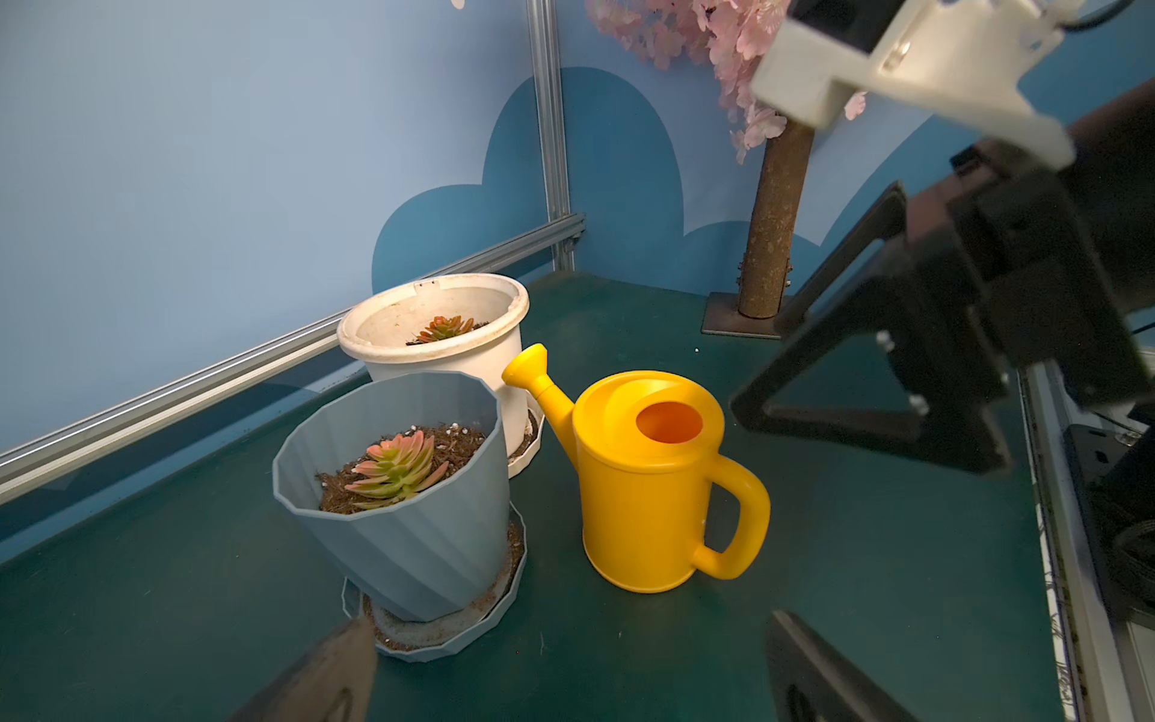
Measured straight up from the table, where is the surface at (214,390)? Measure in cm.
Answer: about 6.6 centimeters
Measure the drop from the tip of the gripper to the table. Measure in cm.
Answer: about 18.3 centimeters
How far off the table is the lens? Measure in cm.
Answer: about 27.9 centimeters
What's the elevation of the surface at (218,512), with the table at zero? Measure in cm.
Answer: about 0.0 centimeters
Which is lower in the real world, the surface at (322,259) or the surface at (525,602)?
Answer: the surface at (525,602)
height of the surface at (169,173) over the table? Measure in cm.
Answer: about 24.4 centimeters
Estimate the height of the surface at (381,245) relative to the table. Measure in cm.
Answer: about 13.0 centimeters
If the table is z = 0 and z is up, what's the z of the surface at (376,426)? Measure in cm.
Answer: about 9.5 centimeters
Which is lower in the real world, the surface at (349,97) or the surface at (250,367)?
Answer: the surface at (250,367)
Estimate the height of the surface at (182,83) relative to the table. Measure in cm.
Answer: about 30.8 centimeters
